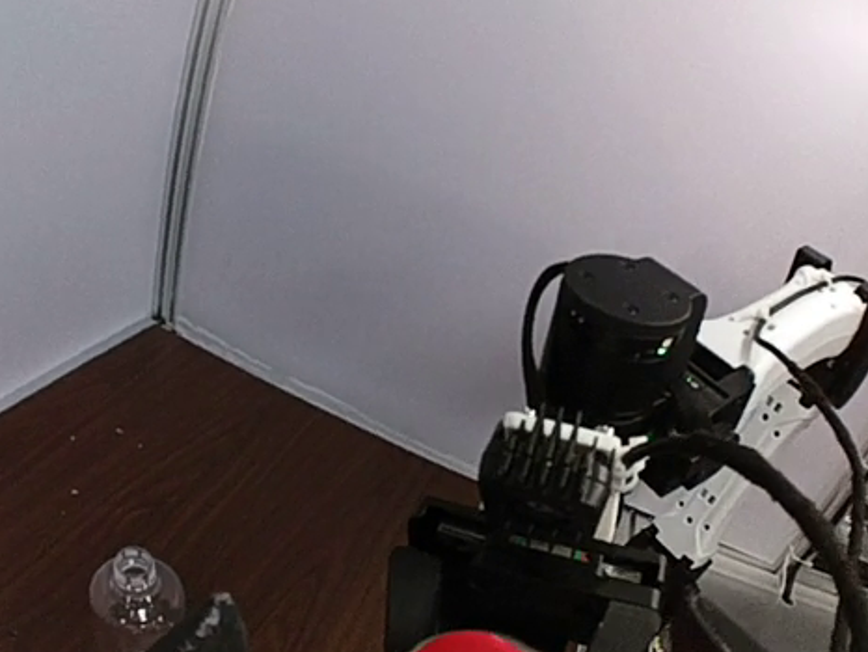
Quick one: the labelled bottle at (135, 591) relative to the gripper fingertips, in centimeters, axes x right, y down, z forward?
-20.6, 12.9, 25.0
